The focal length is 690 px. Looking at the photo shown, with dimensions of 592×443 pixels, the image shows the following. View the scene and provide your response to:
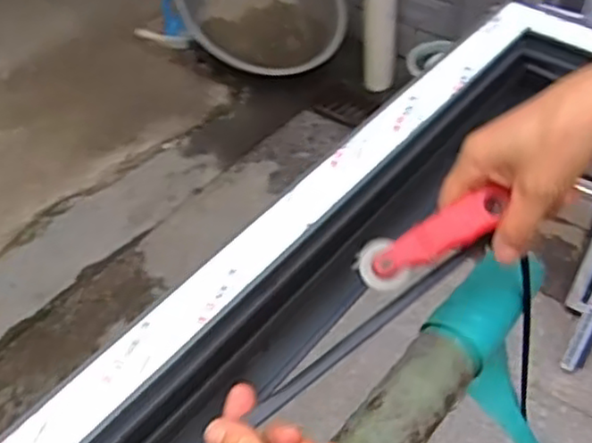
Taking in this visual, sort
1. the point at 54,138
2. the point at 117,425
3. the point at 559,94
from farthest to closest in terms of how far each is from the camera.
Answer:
the point at 54,138, the point at 559,94, the point at 117,425

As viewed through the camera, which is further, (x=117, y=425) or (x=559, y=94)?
(x=559, y=94)

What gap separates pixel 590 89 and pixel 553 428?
135.3 cm

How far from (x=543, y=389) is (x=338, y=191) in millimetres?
1360

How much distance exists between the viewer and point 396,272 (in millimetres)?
439

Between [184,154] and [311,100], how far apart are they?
489 millimetres

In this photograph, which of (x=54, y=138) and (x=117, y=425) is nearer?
(x=117, y=425)

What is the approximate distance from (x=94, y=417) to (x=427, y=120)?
30.9 centimetres

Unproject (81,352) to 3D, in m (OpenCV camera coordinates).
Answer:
(-0.533, 0.339, 1.768)

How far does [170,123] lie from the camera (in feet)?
7.752

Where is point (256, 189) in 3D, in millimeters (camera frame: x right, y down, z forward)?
(-112, -91, 2193)

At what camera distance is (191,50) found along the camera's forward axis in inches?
104.57

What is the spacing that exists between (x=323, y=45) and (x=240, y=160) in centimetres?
64.5

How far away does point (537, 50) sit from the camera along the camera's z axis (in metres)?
0.600

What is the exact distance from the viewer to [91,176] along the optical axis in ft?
7.269

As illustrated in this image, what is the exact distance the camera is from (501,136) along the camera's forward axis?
42.3 cm

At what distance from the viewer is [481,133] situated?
437 millimetres

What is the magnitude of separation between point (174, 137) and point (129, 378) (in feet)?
6.636

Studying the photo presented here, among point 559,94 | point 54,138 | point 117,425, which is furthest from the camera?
point 54,138

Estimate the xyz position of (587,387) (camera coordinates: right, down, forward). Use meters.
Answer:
(0.732, 0.414, 1.608)

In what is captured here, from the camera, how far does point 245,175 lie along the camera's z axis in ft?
7.237

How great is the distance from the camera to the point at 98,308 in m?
1.874
